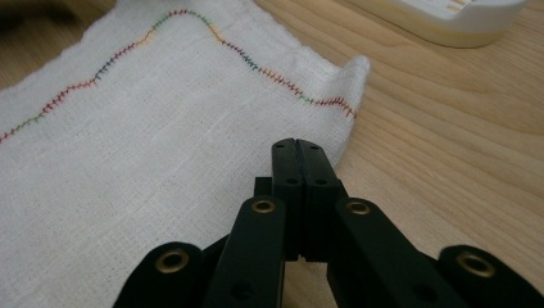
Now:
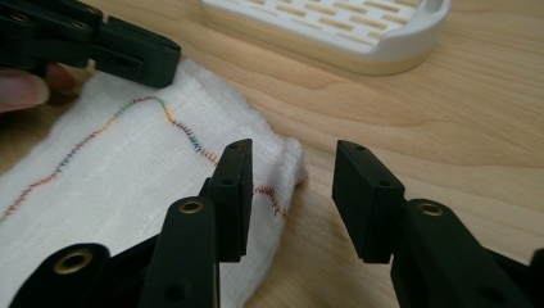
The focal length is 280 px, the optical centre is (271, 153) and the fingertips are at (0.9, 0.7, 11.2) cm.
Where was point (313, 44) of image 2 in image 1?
[392, 6]
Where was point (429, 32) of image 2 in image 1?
[509, 10]
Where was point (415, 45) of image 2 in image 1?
[493, 20]
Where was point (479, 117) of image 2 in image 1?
[541, 97]
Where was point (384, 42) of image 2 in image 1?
[467, 11]
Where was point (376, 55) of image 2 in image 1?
[455, 23]
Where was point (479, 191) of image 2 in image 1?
[534, 154]
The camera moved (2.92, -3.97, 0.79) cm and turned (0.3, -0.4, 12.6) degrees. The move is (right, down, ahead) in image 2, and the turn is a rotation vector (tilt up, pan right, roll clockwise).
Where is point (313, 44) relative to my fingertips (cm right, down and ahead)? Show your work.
Match in image 1: (392, 6)
Lens distortion: small
Corrected for the turn = (392, 6) rotated by (-0.3, 0.4, -12.6) degrees = (359, -16)
Parallax in y = -16 - 44 = -60 px
Pixels from centre = -16 - 153 = -169 px
Depth = (focal length * move down - pixels from centre * move ahead) / parallax = (280 * (-3.97) - (-169) * 0.79) / (-60) = (-1111.6 - (-133.51)) / (-60) = -978.09 / (-60) = 16.3 cm
Right of the camera = (x - centre x) * depth / focal length = (313 - 271) * 16.3 / 280 = 2.4 cm
Down from the camera = (y - centre y) * depth / focal length = (44 - 153) * 16.3 / 280 = -6.3 cm
Offset = (right, down, depth) - fingertips = (2.4, -6.3, 16.3) - (0.9, 0.7, 11.2) = (1.5, -7.0, 5.1) cm
Between the fingers? no
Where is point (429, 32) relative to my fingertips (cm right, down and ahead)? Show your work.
Match in image 1: (509, 10)
Lens distortion: small
Corrected for the turn = (509, 10) rotated by (-0.3, 0.4, -12.6) degrees = (475, -38)
Parallax in y = -38 - 32 = -70 px
Pixels from centre = -38 - 153 = -191 px
Depth = (focal length * move down - pixels from centre * move ahead) / parallax = (280 * (-3.97) - (-191) * 0.79) / (-70) = (-1111.6 - (-150.89)) / (-70) = -960.71 / (-70) = 13.7 cm
Right of the camera = (x - centre x) * depth / focal length = (429 - 271) * 13.7 / 280 = 7.7 cm
Down from the camera = (y - centre y) * depth / focal length = (32 - 153) * 13.7 / 280 = -5.9 cm
Offset = (right, down, depth) - fingertips = (7.7, -5.9, 13.7) - (0.9, 0.7, 11.2) = (6.8, -6.6, 2.5) cm
Between the fingers? no
